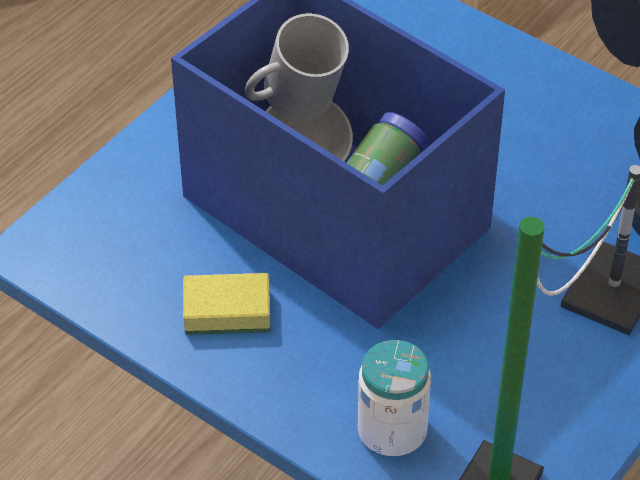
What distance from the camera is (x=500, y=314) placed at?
196.2cm

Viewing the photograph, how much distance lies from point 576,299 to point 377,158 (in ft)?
0.89

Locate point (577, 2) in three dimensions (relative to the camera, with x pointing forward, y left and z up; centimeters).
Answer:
(358.5, -52.0, 47.9)

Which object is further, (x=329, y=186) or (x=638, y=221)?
(x=638, y=221)

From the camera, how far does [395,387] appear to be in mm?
1757

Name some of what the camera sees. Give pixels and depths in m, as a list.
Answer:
- mug (306, 53): 2.021 m
- sponge (226, 304): 1.932 m

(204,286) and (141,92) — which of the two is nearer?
(204,286)

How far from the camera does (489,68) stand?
7.295 ft

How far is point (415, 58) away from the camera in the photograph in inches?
76.62

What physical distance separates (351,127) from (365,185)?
0.32m

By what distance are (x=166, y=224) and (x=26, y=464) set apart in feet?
3.06

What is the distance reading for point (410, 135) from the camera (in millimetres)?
1938

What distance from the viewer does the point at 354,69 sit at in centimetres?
203.8

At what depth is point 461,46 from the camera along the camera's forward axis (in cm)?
225.0

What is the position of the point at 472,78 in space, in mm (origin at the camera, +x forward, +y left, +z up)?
(1898, -163, 172)

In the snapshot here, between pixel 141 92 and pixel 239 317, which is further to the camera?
pixel 141 92

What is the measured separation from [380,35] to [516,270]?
0.49m

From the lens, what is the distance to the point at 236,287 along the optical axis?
194.8 centimetres
